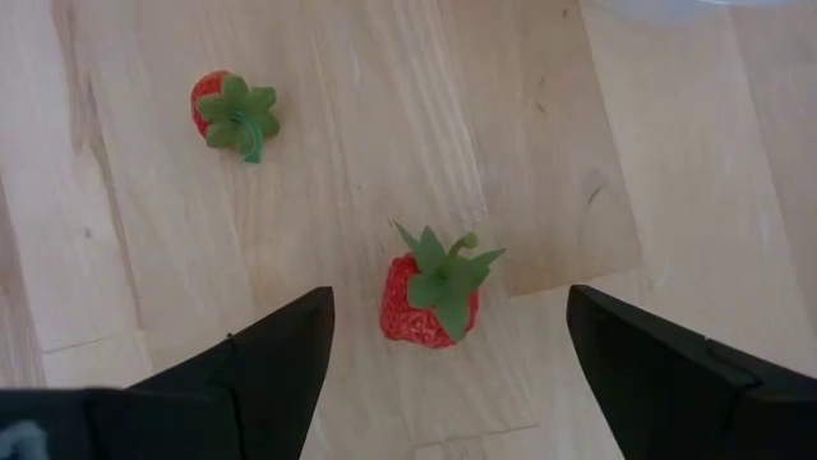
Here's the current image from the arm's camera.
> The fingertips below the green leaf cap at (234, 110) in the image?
yes
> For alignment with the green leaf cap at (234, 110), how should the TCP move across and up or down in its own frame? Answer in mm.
left 72; up 45
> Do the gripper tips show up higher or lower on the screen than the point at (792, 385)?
higher
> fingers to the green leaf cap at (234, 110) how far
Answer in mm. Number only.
100
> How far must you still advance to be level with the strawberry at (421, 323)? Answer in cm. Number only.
1.4
